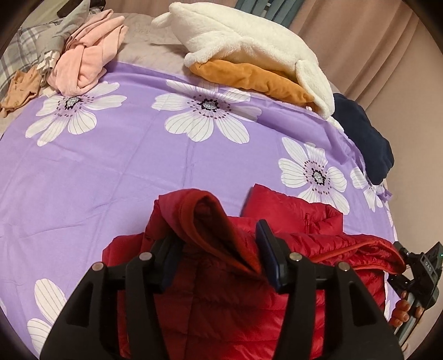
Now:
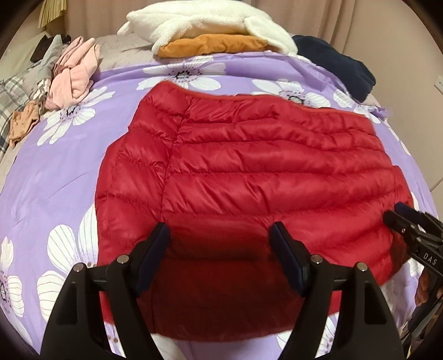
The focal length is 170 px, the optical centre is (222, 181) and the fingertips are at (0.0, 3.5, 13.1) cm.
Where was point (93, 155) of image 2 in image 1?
[86, 201]
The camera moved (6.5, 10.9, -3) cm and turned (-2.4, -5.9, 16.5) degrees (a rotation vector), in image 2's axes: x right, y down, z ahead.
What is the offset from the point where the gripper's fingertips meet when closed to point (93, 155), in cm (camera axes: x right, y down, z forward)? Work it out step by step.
Same point in image 1: (86, 201)
Lens distortion: too large to triangulate
Estimated depth ≈ 21.8 cm
Right of the camera ≈ -21.2 cm
Down from the camera ≈ -4.2 cm
From the fingertips = (right, down, depth) − fingertips = (-21.2, -4.2, 21.8) − (0.0, 3.5, 13.1) = (-21.2, -7.7, 8.7) cm
Would the fingertips close on that exact spot? no
